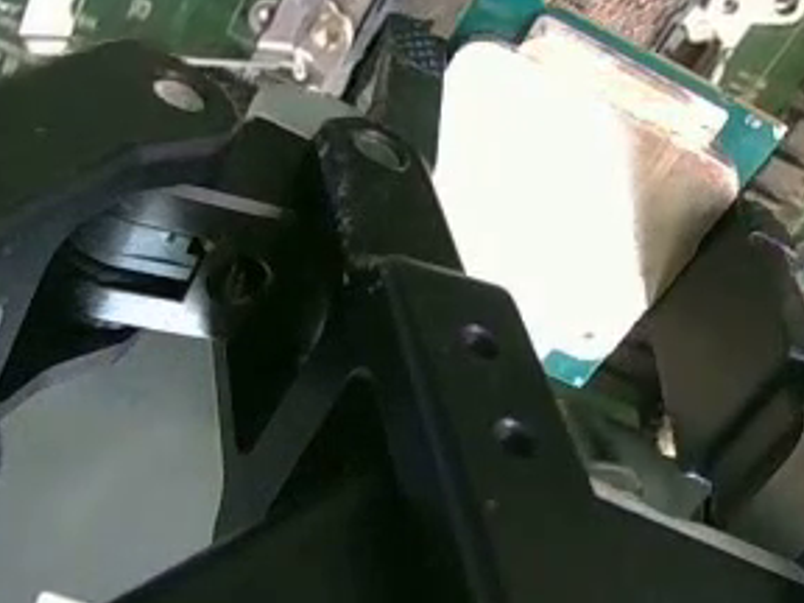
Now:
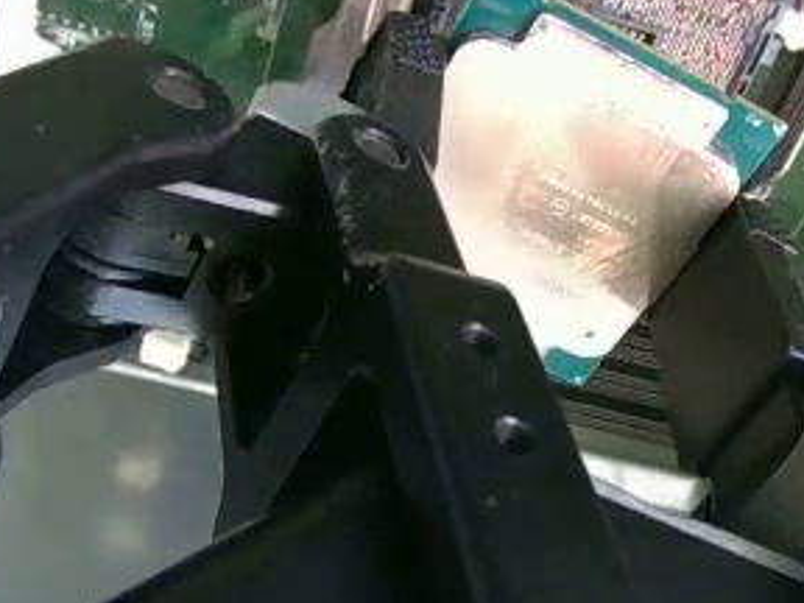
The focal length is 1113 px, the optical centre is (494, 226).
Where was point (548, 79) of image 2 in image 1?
moved
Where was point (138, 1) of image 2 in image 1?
out of view
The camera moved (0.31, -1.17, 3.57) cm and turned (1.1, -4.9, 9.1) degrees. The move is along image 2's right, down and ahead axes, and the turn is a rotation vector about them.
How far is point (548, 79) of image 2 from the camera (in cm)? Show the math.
Match in image 1: it moved, so can't triangulate
Estimated depth ≈ 13.7 cm
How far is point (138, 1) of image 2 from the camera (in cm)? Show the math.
Match in image 1: out of view, so can't triangulate
Estimated depth ≈ 19.4 cm
